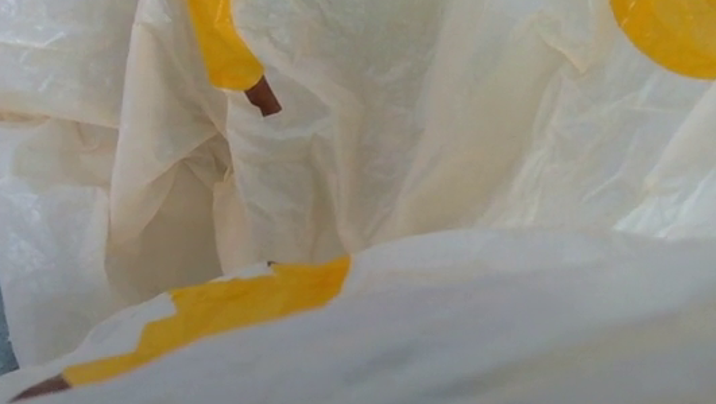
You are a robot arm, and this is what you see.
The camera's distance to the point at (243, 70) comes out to 11 centimetres.
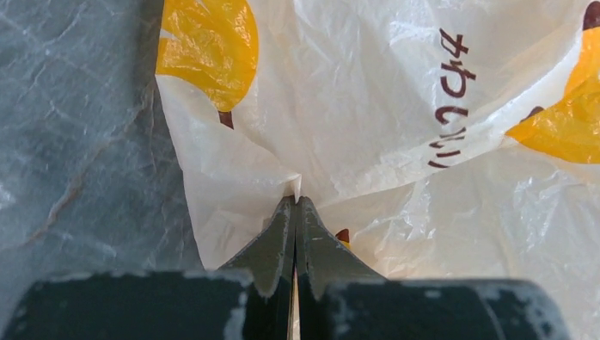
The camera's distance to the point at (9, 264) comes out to 12 centimetres.
